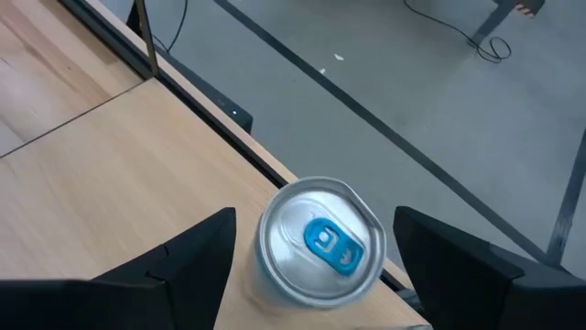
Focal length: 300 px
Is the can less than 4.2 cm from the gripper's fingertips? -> Yes.
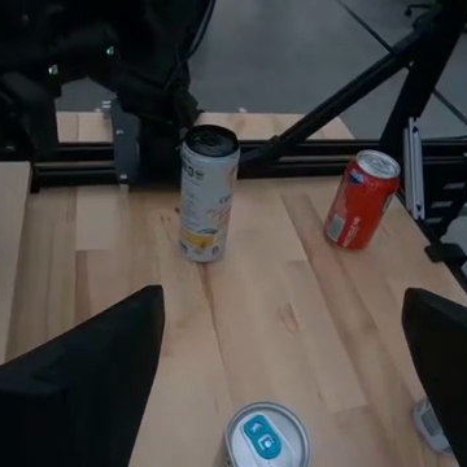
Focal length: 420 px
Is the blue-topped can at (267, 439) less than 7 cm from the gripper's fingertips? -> No.
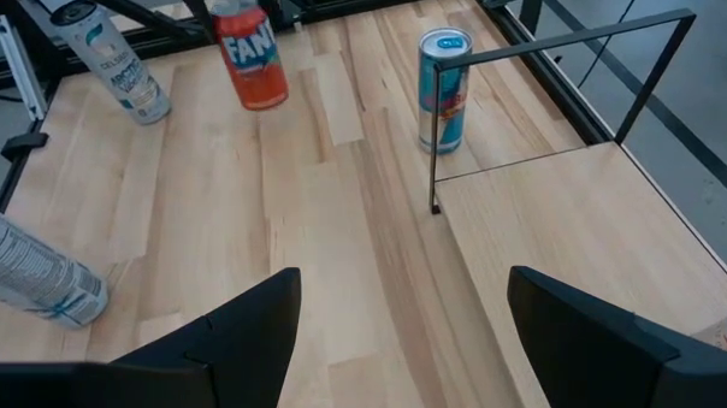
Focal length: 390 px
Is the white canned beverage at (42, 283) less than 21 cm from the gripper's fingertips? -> No.
